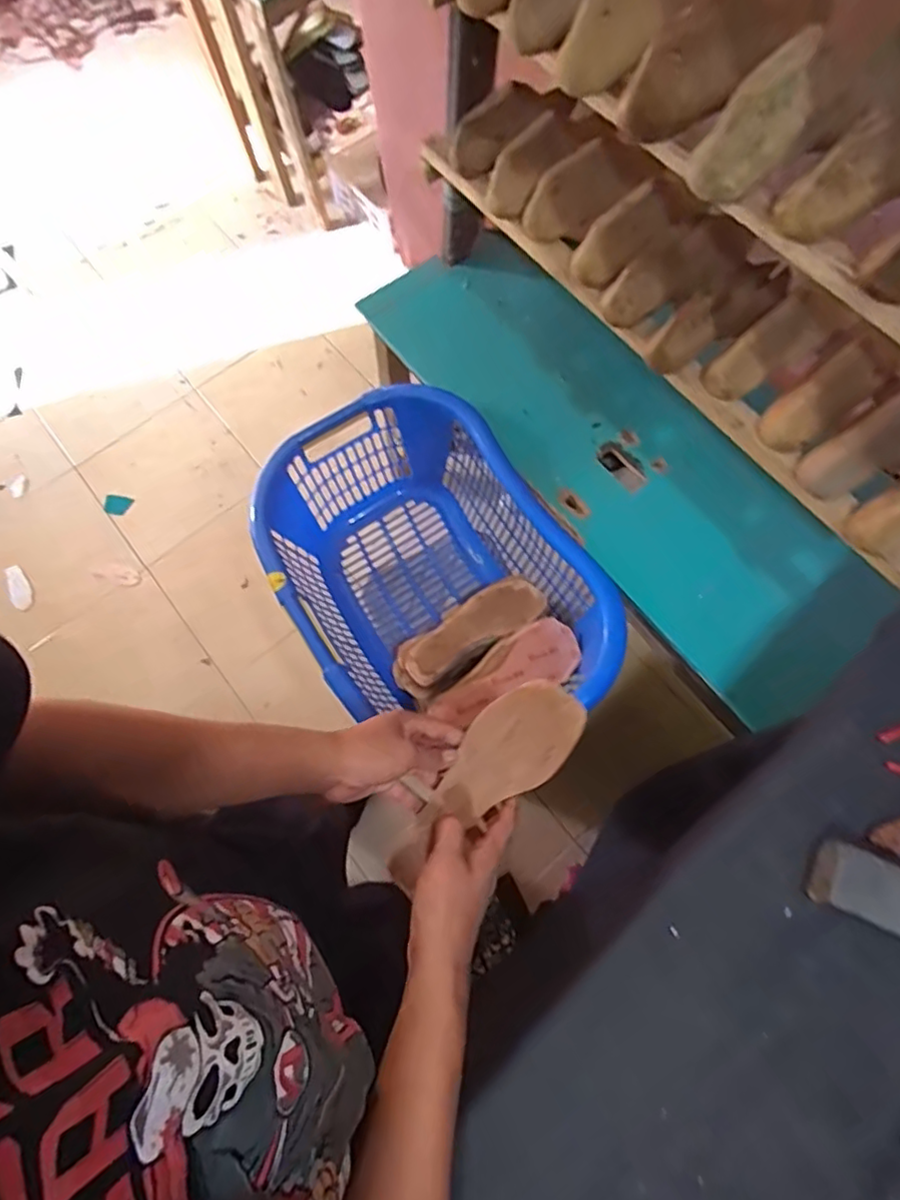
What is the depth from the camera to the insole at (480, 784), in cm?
57.7
